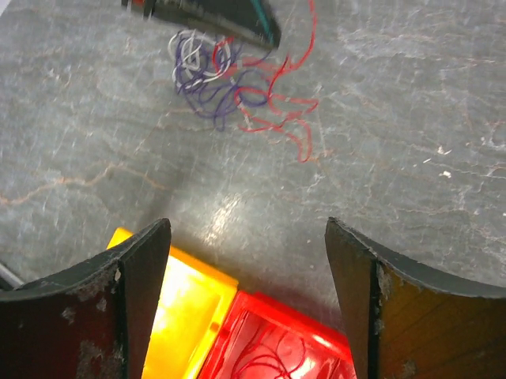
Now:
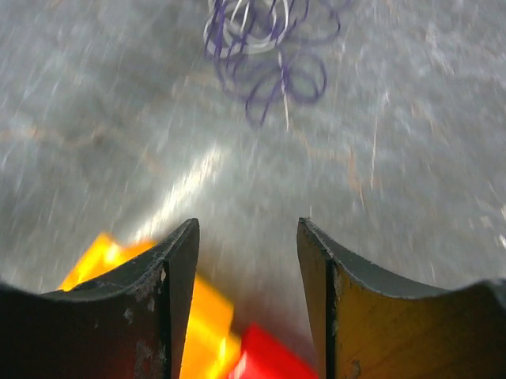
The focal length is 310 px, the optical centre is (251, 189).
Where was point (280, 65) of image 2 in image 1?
[233, 85]
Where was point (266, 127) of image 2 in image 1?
[233, 132]
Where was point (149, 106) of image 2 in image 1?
[143, 140]
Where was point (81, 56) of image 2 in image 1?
[88, 117]
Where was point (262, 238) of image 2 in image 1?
[248, 218]
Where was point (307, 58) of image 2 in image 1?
[252, 75]
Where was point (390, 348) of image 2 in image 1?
on the gripper
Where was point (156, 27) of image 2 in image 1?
[139, 83]
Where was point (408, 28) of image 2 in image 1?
[322, 34]
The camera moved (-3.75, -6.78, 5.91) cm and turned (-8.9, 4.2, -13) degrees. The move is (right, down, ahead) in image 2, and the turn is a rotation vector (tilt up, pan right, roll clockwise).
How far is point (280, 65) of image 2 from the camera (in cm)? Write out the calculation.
In image 1: (233, 85)
Lens distortion: small
Corrected for the turn = (233, 85) rotated by (8.9, -4.2, 13) degrees = (240, 24)
Shift in y = 24 − 65 = -41 px
Pixels from centre = 24 − 189 = -165 px
Depth = (focal length × move down − pixels from centre × move ahead) ÷ shift = (310 × (-6.78) − (-165) × 5.91) ÷ (-41) = (-2101.8 − (-975.15)) ÷ (-41) = -1126.65 ÷ (-41) = 27.5 cm
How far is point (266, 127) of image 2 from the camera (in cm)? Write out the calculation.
In image 1: (233, 132)
Lens distortion: small
Corrected for the turn = (233, 132) rotated by (8.9, -4.2, 13) degrees = (229, 75)
Shift in y = 75 − 127 = -52 px
Pixels from centre = 75 − 189 = -114 px
Depth = (focal length × move down − pixels from centre × move ahead) ÷ shift = (310 × (-6.78) − (-114) × 5.91) ÷ (-52) = (-2101.8 − (-673.74)) ÷ (-52) = -1428.06 ÷ (-52) = 27.5 cm
